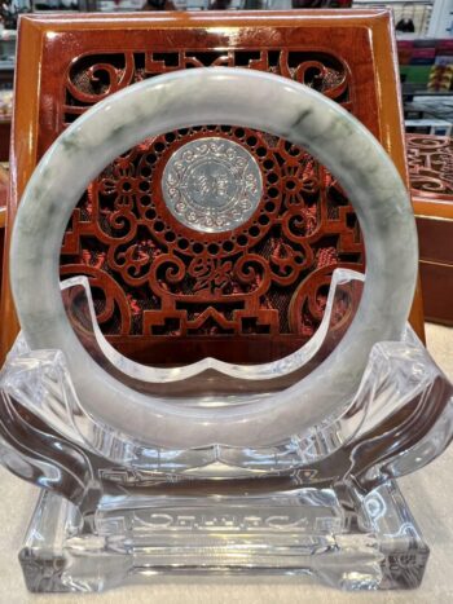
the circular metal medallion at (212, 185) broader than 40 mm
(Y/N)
N
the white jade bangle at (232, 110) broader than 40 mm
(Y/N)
Y
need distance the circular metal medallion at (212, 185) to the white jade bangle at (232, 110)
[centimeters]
4.7 cm
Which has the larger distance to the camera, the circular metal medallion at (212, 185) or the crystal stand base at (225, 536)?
the circular metal medallion
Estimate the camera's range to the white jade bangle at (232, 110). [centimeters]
15.4 cm
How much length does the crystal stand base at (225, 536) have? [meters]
0.074 m
